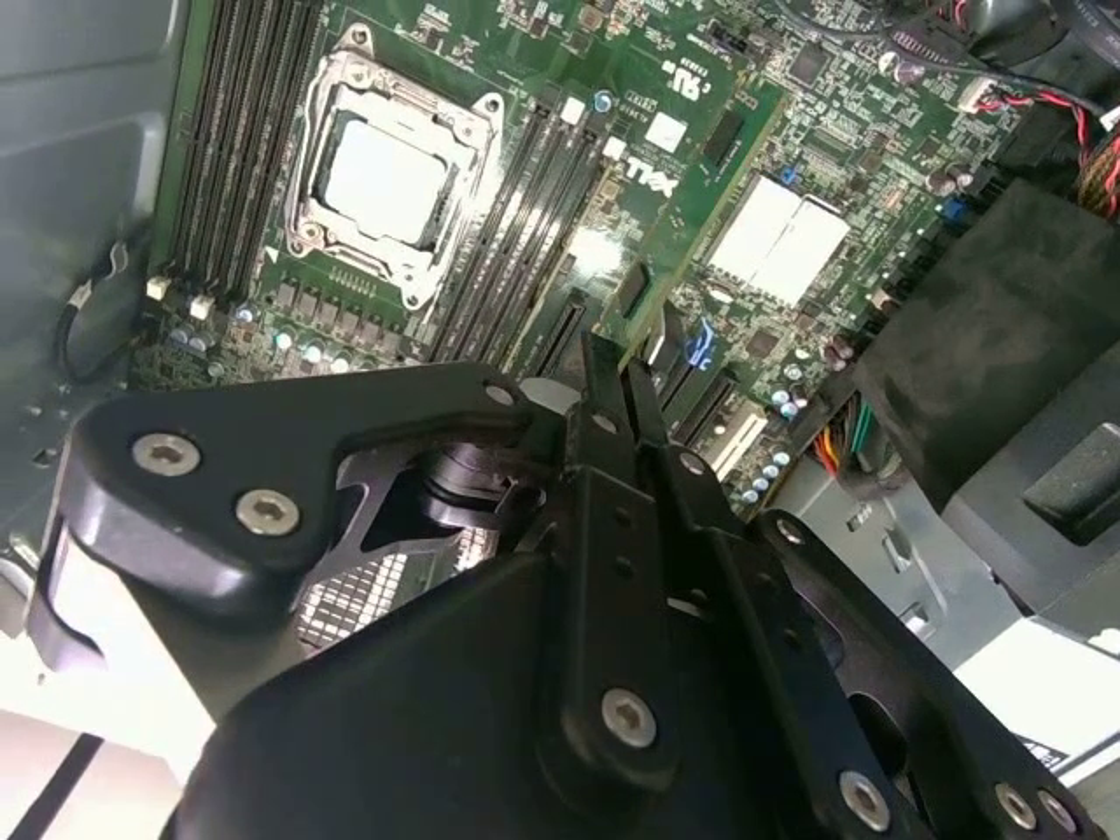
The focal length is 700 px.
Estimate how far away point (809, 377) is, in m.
0.331
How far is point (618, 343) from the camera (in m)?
0.171
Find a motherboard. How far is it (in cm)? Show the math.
Position in the image: (410, 182)
Endpoints: (171, 136), (889, 285)
Size in the image = √((889 − 171)² + (285 − 136)²) = 733 px
Physical size ≈ 31.5 cm
Distance from the camera = focal length × physical size ÷ size in the image = 700 × 31.5 ÷ 733 = 30.1 cm
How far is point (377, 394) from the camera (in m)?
0.101
